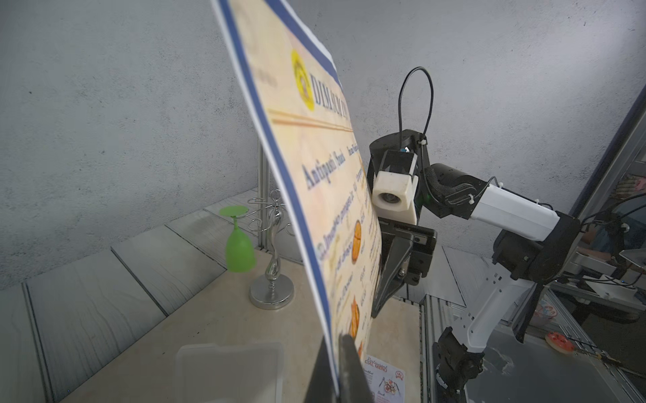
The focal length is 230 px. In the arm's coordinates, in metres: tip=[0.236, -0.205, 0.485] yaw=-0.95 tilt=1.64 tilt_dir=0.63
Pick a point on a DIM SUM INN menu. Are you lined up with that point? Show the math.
DIM SUM INN menu: at (286, 70)
Going straight down, the gripper lands at: (331, 340)
Gap right in the picture ≈ -0.024 m
Gap up in the picture ≈ 0.012 m
Picture right, in the arm's axes = (cos(yaw), sin(yaw)) = (cos(-0.95), sin(-0.95)) = (0.582, -0.813)
Picture up, in the arm's axes = (-sin(yaw), cos(yaw)) = (0.813, 0.582)
Move = gap right × picture right + gap up × picture up = -0.024 × (0.582, -0.813) + 0.012 × (0.813, 0.582) = (-0.004, 0.026) m
Target = tip + move = (0.236, -0.205) + (-0.004, 0.026) = (0.232, -0.179) m
Distance to move = √((-0.004)² + 0.026²) = 0.026 m
Lined up (within 0.02 m)? 0.026 ≥ 0.02, so no
